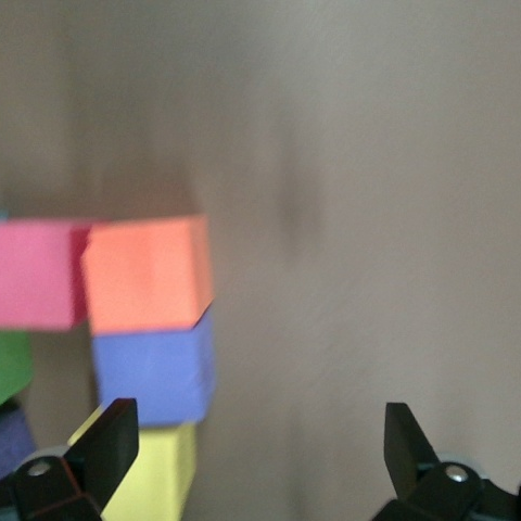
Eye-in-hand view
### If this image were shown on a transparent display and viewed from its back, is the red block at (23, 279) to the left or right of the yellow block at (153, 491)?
right

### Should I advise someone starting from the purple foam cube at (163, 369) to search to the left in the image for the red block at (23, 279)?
yes

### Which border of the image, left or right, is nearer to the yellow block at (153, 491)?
left

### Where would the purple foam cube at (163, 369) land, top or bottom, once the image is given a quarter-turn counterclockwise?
bottom

